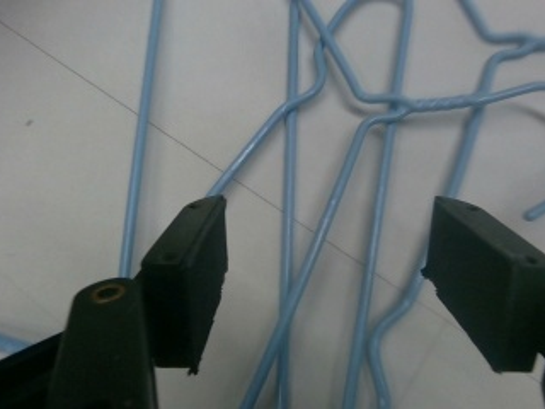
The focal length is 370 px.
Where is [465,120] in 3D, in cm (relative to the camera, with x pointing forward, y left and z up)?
(16.5, -8.9, 3.9)

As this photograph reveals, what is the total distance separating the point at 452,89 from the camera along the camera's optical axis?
0.558ft

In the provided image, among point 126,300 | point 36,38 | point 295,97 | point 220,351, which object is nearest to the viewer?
point 126,300

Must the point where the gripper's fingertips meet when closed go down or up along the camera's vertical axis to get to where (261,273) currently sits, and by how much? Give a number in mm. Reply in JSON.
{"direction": "down", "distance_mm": 23}

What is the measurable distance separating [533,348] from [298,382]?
9.6 cm

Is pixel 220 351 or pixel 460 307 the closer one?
pixel 460 307

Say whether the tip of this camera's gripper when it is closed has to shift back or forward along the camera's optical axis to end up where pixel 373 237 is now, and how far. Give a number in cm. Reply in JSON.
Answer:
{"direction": "forward", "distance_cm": 4.3}

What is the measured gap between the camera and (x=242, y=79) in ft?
0.60

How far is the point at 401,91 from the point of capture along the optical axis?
171 mm

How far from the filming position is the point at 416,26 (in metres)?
0.18

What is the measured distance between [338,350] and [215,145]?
0.10 metres

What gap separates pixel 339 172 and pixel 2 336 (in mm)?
159

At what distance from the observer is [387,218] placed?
0.16 meters

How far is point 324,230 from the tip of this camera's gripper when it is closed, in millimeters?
47

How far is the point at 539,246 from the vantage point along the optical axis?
148 mm

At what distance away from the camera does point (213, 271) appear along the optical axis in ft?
0.29

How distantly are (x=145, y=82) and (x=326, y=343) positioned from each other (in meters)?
0.15

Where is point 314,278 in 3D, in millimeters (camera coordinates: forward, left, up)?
(154, -18, -31)

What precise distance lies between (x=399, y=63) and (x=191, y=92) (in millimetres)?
101

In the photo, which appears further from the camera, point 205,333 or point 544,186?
point 544,186

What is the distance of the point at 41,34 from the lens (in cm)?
19.8

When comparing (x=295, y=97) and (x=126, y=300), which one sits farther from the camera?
(x=295, y=97)

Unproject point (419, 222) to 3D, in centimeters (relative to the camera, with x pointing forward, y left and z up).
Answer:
(15.6, -6.3, -0.8)

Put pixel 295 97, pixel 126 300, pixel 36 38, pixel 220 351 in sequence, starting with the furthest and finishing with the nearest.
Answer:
pixel 36 38 > pixel 295 97 > pixel 220 351 > pixel 126 300

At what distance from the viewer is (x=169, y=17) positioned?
0.19m

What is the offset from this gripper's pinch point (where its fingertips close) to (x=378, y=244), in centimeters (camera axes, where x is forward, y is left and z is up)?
(4.3, -3.0, -1.1)
